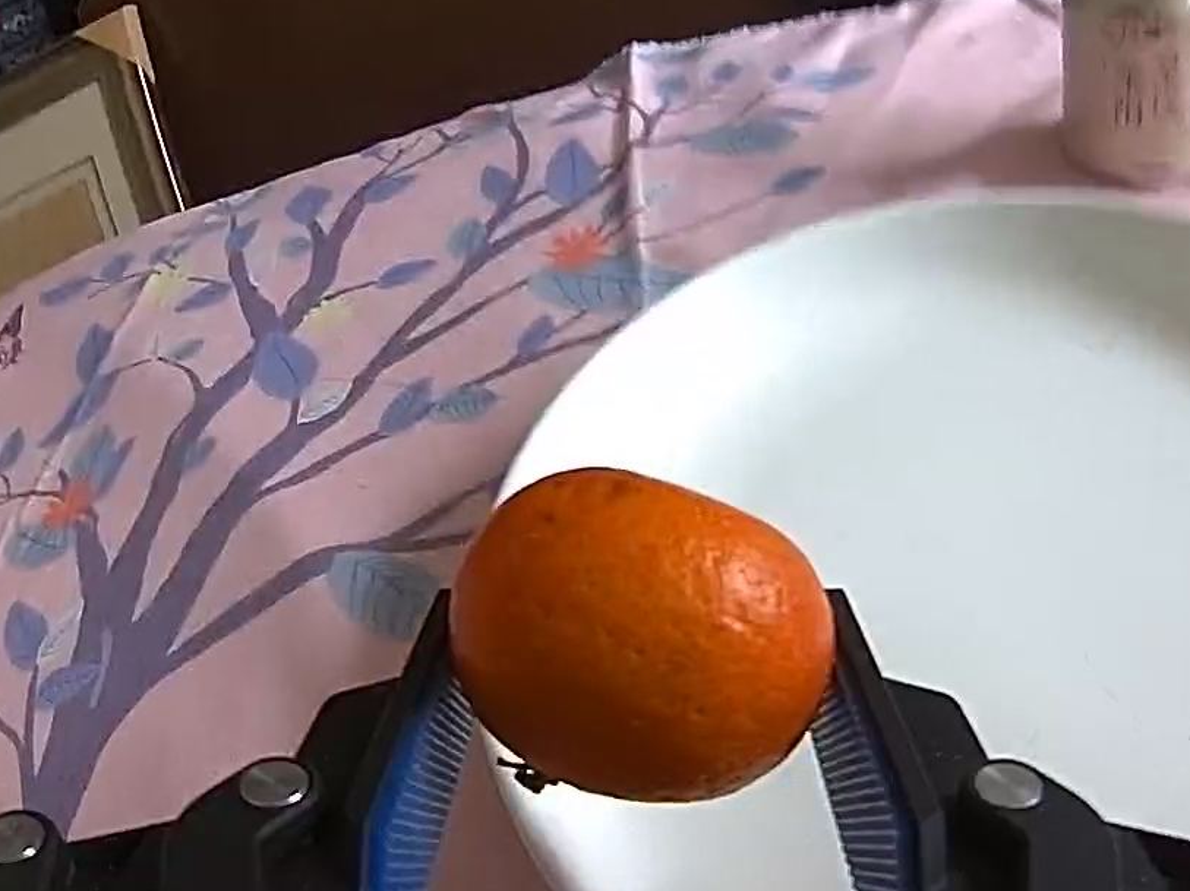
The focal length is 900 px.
Suppose the white plate near (1126,482) gets bumped leftward in the photo. Does that move it toward the centre? Answer: yes
Which side, left or right, should the arm veer to deliberately nudge the white plate near (1126,482)? Answer: right
